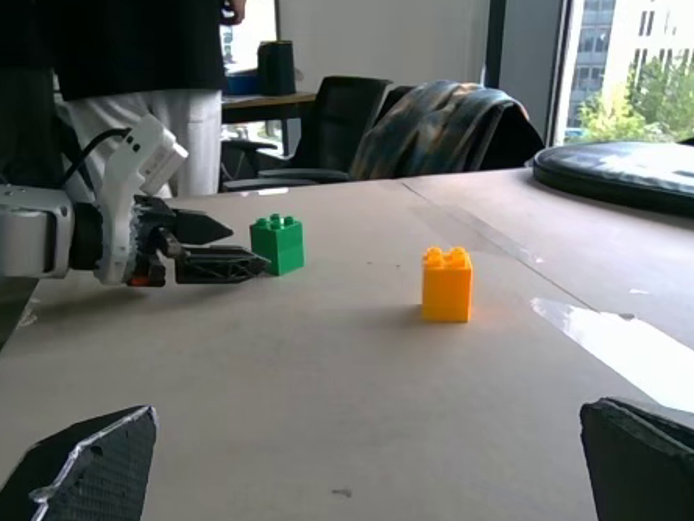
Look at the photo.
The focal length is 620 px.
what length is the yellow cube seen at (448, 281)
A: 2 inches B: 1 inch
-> A
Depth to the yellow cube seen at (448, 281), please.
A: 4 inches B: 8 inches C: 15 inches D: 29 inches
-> C
